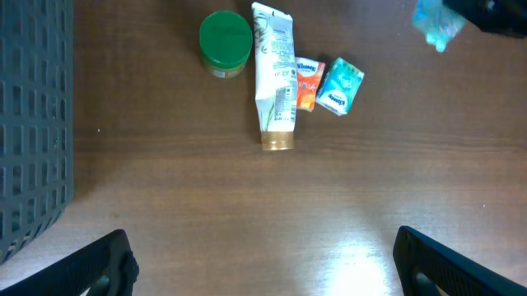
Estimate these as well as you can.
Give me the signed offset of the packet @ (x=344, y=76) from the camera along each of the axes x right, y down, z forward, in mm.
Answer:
(123, -111, 412)
